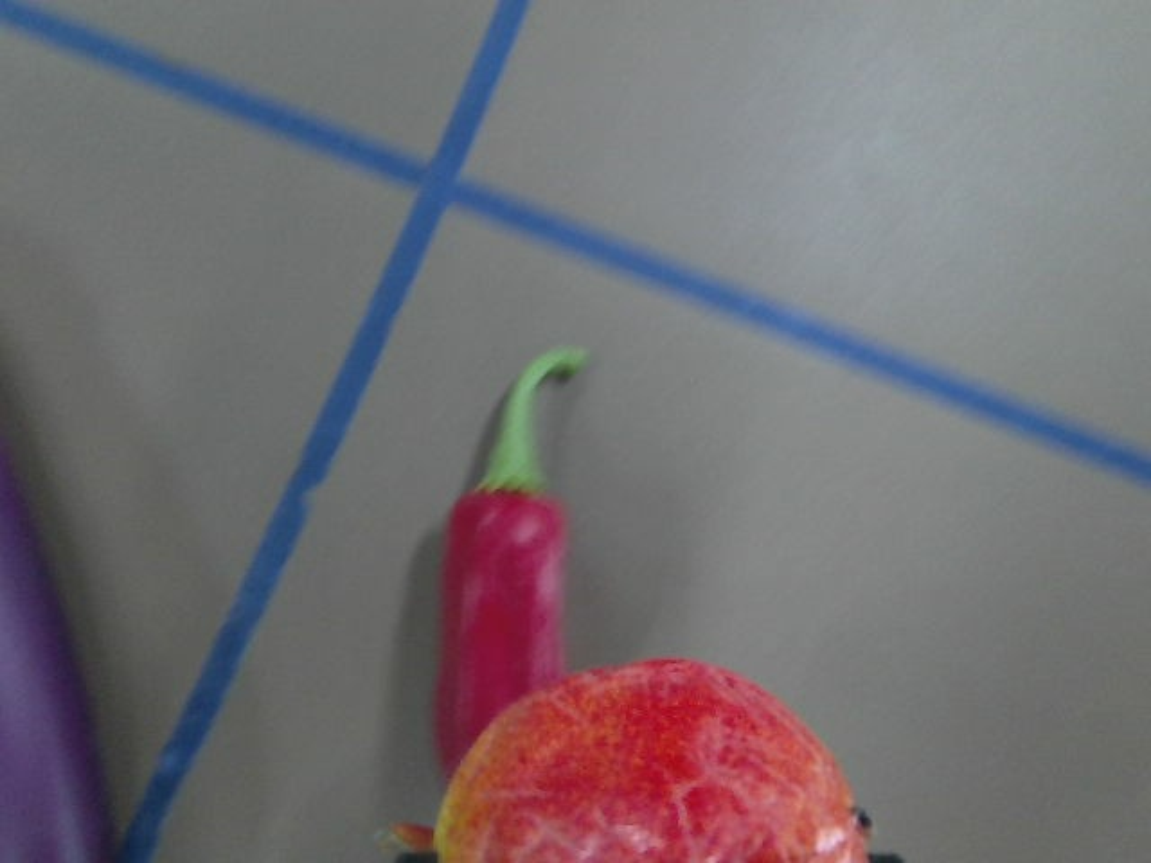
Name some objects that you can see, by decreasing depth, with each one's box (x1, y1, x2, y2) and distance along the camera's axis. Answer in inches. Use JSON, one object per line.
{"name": "red chili pepper", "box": [437, 349, 586, 775], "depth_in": 9.4}
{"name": "purple eggplant", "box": [0, 440, 112, 863], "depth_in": 9.1}

